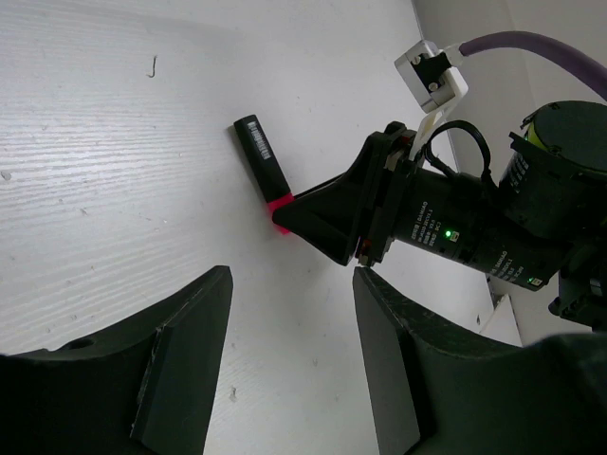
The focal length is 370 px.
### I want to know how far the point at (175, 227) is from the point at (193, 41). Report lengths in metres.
0.16 metres.

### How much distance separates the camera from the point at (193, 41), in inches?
12 inches.

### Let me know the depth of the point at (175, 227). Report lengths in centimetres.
26 centimetres.

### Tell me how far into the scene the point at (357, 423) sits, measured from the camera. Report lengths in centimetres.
37 centimetres.

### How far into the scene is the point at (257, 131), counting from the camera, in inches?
12 inches.

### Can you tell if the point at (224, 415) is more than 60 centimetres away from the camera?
No.

